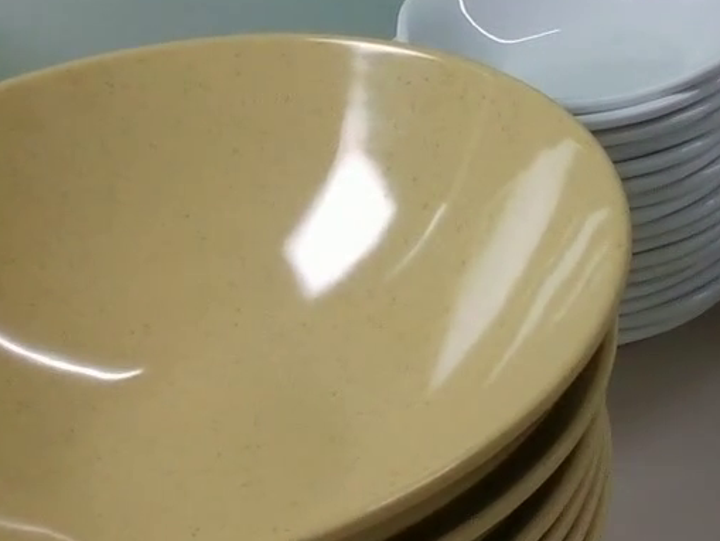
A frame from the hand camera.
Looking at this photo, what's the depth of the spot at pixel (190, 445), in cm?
35.8
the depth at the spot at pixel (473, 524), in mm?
250
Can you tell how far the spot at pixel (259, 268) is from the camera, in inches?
15.2
